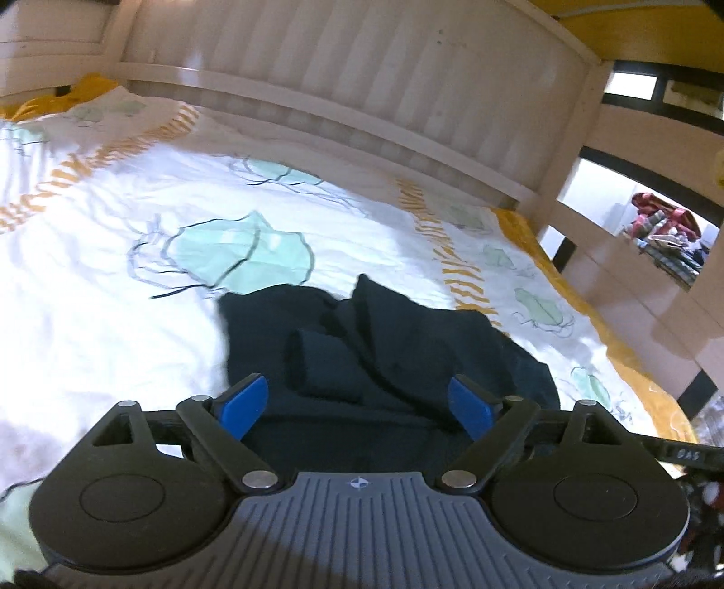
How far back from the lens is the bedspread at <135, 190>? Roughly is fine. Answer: 49 centimeters.
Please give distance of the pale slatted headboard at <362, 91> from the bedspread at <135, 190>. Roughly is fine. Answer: 87 centimeters.
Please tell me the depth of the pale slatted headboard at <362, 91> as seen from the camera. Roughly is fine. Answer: 102 centimeters.
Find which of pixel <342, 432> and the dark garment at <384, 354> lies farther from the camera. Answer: The dark garment at <384, 354>.
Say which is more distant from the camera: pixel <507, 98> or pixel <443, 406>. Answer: Pixel <507, 98>.
